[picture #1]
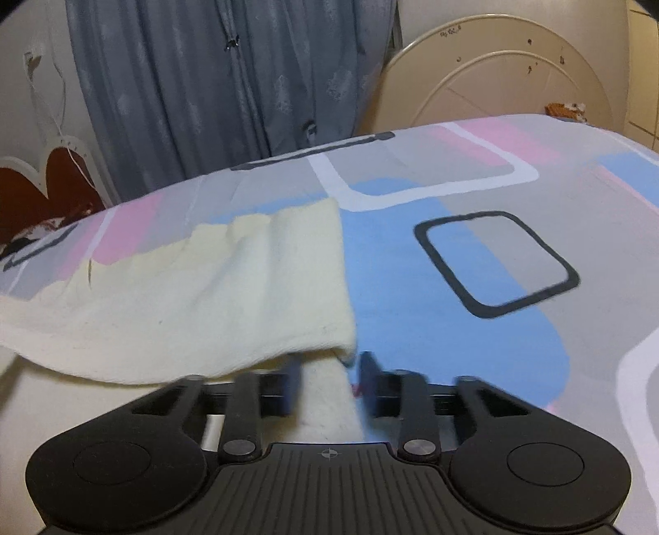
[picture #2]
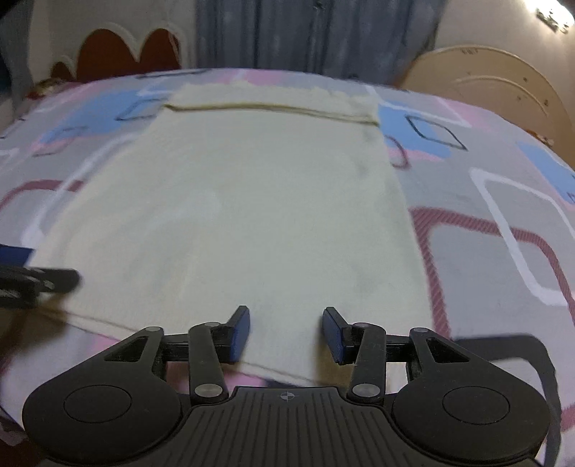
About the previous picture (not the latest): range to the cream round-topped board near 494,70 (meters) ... 1.018
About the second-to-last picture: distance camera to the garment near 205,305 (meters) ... 0.199
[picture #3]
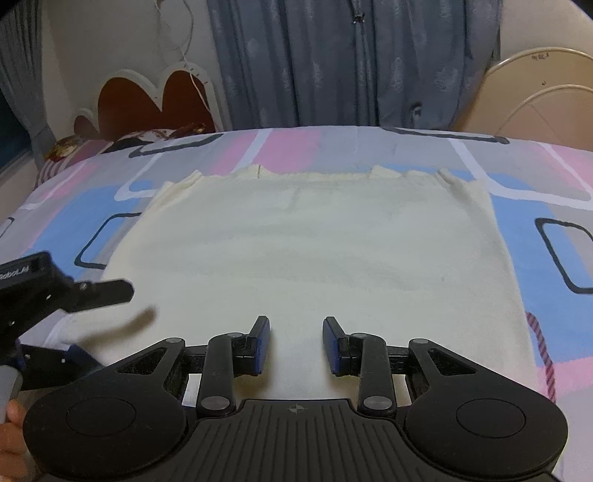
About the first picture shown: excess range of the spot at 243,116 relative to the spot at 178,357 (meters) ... 0.877
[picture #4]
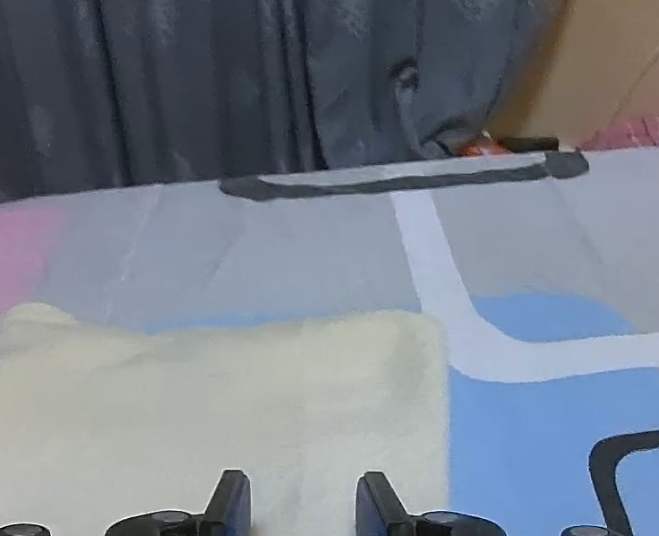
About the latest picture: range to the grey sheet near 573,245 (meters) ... 0.345
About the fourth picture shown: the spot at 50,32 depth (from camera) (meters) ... 1.145
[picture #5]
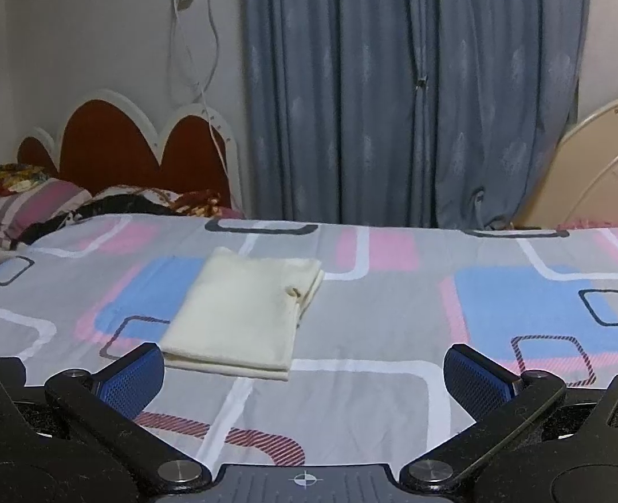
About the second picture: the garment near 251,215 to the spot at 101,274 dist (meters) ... 0.137
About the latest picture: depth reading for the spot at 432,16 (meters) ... 1.392
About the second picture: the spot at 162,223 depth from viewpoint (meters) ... 0.214
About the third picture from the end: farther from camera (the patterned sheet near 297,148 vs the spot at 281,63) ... spot at 281,63
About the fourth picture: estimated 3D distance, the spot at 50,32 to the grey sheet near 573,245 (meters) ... 1.126
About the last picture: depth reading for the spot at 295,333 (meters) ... 0.535
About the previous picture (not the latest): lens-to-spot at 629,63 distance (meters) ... 1.190
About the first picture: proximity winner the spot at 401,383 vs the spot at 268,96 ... spot at 401,383
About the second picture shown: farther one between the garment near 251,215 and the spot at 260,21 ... spot at 260,21
